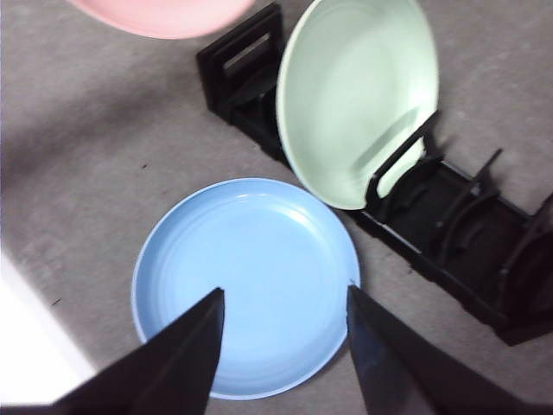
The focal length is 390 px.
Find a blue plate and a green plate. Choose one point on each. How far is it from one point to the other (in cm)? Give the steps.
Blue plate: pixel (256, 238), depth ≈ 38.1 cm
Green plate: pixel (358, 86), depth ≈ 37.3 cm
Offset in the image plane ≈ 17.6 cm
Depth offset = 38.1 - 37.3 = 0.8 cm
Total distance = √(offset in the image plane² + depth offset²) = √(17.6² + 0.8²) = 17.6 cm
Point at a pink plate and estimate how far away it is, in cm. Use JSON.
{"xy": [164, 19], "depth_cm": 33.0}
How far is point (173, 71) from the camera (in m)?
0.50
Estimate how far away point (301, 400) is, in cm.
32.0
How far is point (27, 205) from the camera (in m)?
0.41
